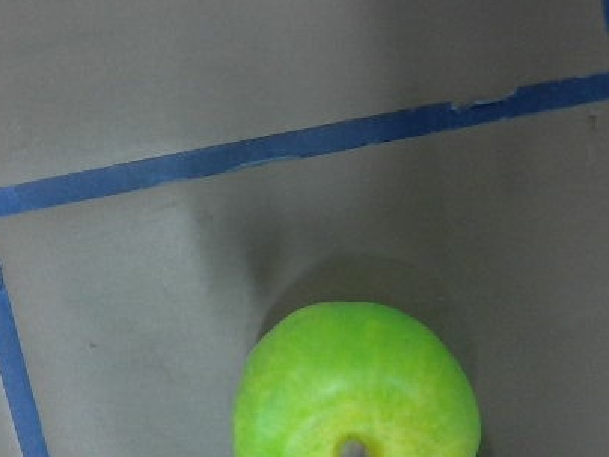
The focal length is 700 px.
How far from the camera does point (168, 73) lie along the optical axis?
0.800ft

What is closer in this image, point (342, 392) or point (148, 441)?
point (342, 392)

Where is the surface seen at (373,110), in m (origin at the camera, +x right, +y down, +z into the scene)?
(0.024, -0.041, 0.246)

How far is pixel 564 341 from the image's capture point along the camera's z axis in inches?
10.17

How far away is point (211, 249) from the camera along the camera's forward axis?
0.252 metres

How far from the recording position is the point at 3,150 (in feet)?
0.808

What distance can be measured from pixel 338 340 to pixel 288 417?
0.027 metres

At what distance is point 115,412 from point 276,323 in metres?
0.070

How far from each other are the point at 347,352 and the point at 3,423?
14.3 centimetres

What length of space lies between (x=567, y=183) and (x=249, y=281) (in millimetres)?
119

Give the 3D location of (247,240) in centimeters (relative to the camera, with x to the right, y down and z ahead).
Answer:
(-2.0, 0.4, 25.2)

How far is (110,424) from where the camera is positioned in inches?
10.25

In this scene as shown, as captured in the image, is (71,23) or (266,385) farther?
(71,23)

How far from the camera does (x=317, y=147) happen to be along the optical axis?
0.248m

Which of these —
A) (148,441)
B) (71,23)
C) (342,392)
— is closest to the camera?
(342,392)

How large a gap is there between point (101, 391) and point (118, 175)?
3.18 inches

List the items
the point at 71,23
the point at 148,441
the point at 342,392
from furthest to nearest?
the point at 148,441 > the point at 71,23 > the point at 342,392

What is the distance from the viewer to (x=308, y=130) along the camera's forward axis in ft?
0.810

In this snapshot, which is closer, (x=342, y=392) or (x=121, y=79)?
(x=342, y=392)

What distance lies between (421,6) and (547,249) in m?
0.097

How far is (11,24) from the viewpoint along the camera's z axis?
0.241 m

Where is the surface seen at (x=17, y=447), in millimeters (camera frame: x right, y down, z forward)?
(-109, 83, 261)

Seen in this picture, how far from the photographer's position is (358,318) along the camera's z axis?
21.5 centimetres
